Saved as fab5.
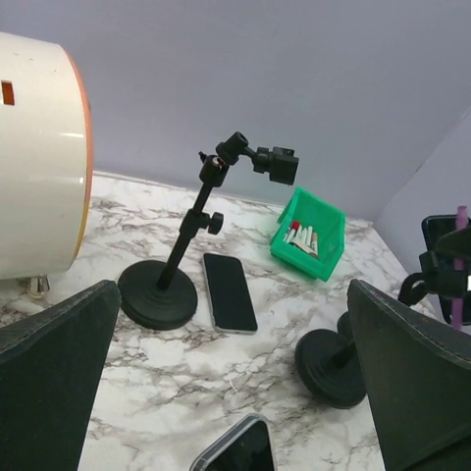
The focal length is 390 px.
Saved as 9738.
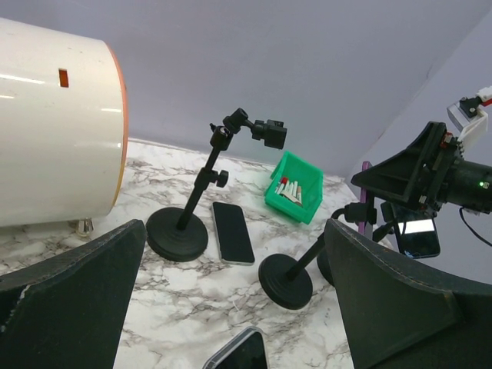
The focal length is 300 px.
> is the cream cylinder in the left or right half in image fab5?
left
